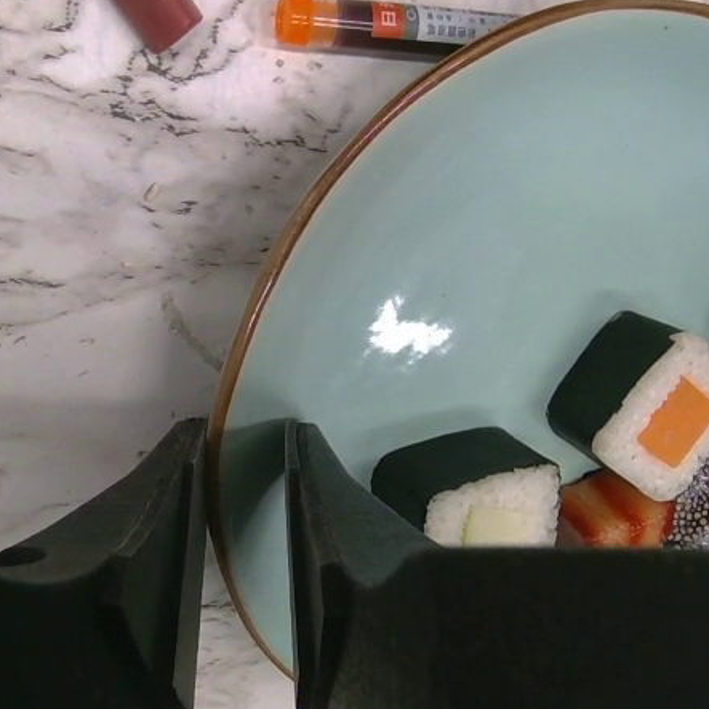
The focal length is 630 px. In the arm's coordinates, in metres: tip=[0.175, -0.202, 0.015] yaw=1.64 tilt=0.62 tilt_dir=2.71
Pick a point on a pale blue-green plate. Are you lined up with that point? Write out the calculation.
Pale blue-green plate: pixel (578, 172)
Going straight down, the gripper lands at: (247, 436)
Gap right in the image ≈ 0.081 m
Gap up in the image ≈ 0.060 m
Image right, in the arm's axes = (cos(yaw), sin(yaw)) = (cos(1.64), sin(1.64)) = (-0.069, 0.998)
Image up, in the arm's axes = (-sin(yaw), cos(yaw)) = (-0.998, -0.069)
Move = gap right × image right + gap up × image up = 0.081 × (-0.069, 0.998) + 0.060 × (-0.998, -0.069) = (-0.065, 0.077) m
Goal = tip + move = (0.175, -0.202) + (-0.065, 0.077) = (0.110, -0.125) m
Length of the move = √((-0.065)² + 0.077²) = 0.101 m
Lined up (within 0.02 m)? 0.101 ≥ 0.02, so no
